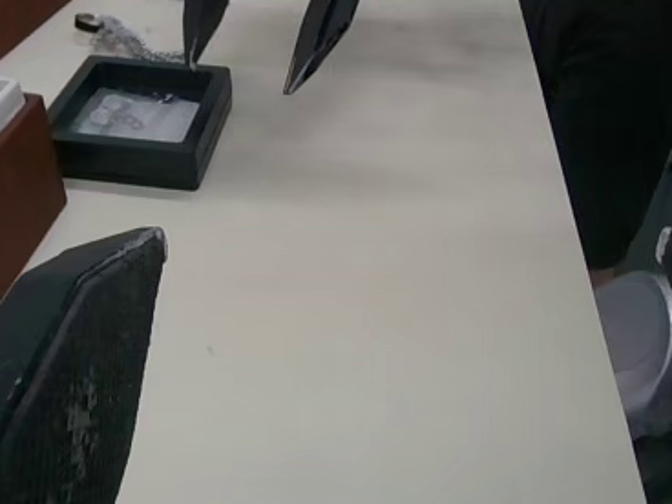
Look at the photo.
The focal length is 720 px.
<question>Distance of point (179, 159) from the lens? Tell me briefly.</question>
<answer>I'd say 287 mm.</answer>
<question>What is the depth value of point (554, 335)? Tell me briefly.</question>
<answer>244 mm, roughly.</answer>
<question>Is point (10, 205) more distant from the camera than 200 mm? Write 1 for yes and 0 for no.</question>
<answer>1</answer>
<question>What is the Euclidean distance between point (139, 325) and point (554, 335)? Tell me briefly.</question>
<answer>Roughly 182 mm.</answer>
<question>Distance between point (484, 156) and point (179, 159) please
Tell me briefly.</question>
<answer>Best guess: 131 mm.</answer>
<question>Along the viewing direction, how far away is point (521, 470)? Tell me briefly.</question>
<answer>Its depth is about 209 mm.</answer>
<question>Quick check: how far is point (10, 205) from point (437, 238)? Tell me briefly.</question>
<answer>About 152 mm, straight-line.</answer>
